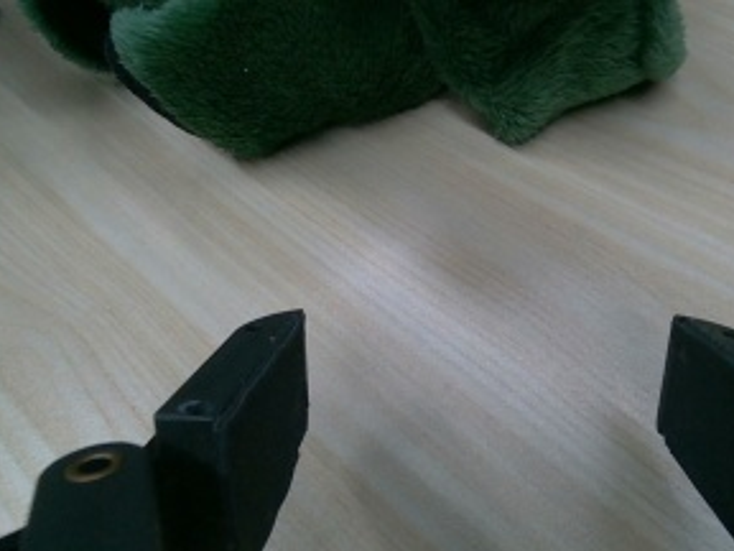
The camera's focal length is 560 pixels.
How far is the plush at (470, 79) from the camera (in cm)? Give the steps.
Actual size ≈ 14.2 cm
Opposite edges: (121, 79), (666, 79)
Size in pixels = 666 - 121 = 545 px
Distance = focal length × actual size / size in pixels = 560 × 14.2 / 545 = 14.6 cm
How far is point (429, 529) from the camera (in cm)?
10.8
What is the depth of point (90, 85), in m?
0.181
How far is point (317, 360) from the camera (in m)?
0.127
